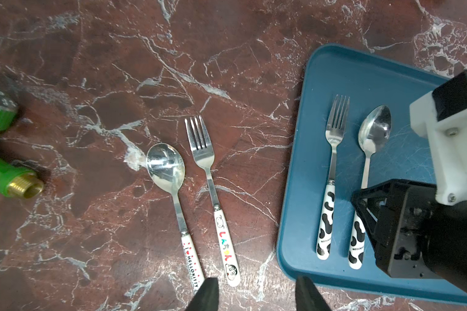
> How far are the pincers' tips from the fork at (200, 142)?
17 cm
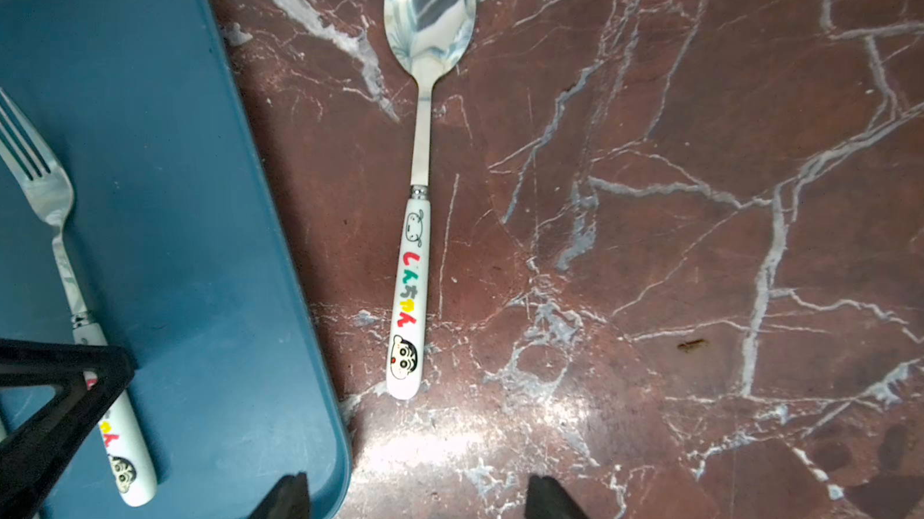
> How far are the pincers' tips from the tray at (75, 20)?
24 cm
